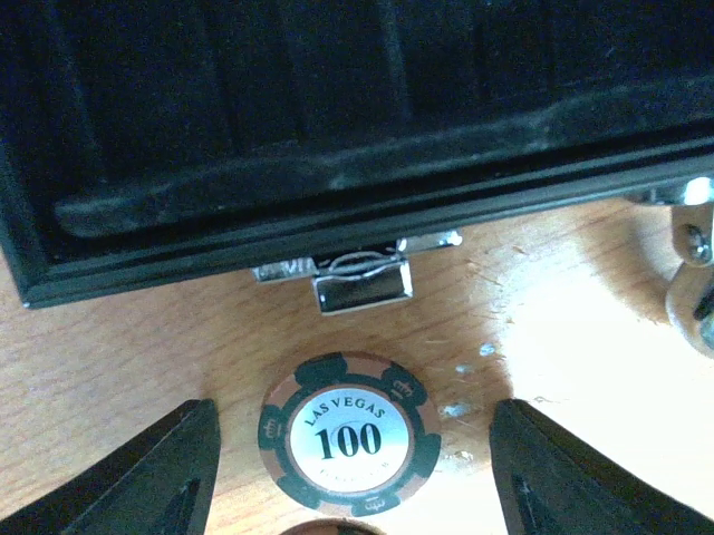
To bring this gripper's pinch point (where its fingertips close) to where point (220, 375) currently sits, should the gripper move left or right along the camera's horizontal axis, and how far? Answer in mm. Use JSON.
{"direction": "left", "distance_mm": 29}

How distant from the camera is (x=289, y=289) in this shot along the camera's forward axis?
0.090 meters

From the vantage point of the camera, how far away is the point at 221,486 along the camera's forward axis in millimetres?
101

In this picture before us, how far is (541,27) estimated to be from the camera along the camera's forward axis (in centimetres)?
7.4

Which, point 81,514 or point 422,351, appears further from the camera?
point 422,351

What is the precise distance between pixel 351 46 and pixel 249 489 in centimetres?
9.6

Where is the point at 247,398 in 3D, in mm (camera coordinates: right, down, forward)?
(-23, 28, 95)

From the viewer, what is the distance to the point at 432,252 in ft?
0.285

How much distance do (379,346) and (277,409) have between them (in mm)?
26

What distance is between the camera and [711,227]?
6.0 cm

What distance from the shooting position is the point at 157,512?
0.068 m

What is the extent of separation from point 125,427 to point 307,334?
1.87 inches

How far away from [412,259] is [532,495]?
0.049 metres

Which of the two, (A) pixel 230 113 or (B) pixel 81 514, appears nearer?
(B) pixel 81 514

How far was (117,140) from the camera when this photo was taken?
0.223 feet

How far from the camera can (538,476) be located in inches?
2.89

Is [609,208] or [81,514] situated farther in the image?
[609,208]

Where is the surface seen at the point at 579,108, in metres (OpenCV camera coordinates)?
(0.024, -0.017, 0.046)

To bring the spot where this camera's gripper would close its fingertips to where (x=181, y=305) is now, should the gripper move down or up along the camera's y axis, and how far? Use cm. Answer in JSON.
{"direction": "up", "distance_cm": 2.7}

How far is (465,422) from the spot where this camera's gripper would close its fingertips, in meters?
0.024

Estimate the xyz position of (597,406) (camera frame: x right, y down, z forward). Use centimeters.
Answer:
(5.4, 3.0, 9.5)

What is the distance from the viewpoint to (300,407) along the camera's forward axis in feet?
0.308

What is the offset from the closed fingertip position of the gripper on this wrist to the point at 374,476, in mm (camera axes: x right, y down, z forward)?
(4, 13, 3)

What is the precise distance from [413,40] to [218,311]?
0.208 feet
